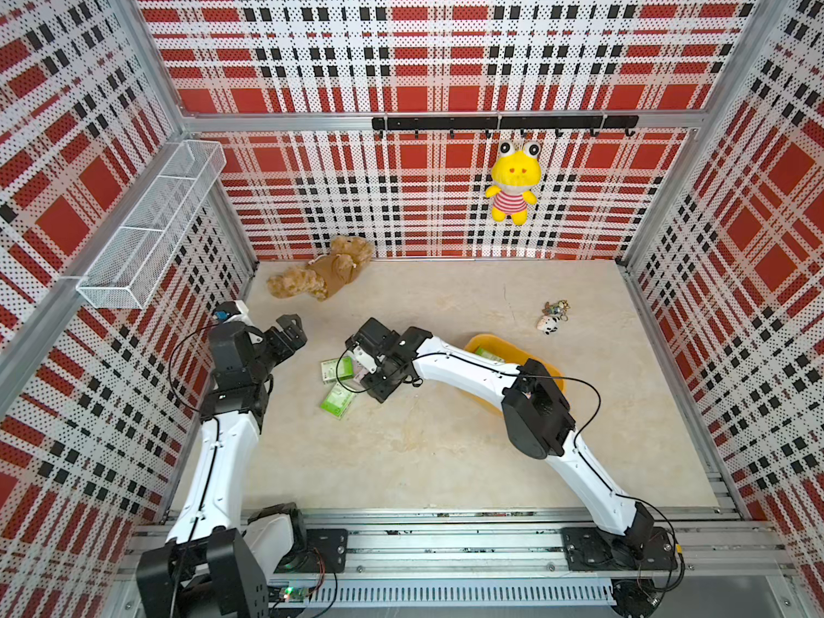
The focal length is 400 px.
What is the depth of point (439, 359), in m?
0.658
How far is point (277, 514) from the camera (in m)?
0.650
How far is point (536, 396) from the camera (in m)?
0.627
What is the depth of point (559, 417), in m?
0.607
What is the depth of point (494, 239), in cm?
125.2
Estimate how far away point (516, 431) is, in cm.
59.0
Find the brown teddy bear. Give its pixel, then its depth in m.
(347, 256), 1.069 m
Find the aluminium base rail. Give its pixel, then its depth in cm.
(412, 562), 74.0 cm
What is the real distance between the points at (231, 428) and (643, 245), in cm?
116.3
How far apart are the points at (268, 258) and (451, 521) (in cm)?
92.9
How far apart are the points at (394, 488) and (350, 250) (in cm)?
63.1
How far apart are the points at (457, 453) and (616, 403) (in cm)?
39.3
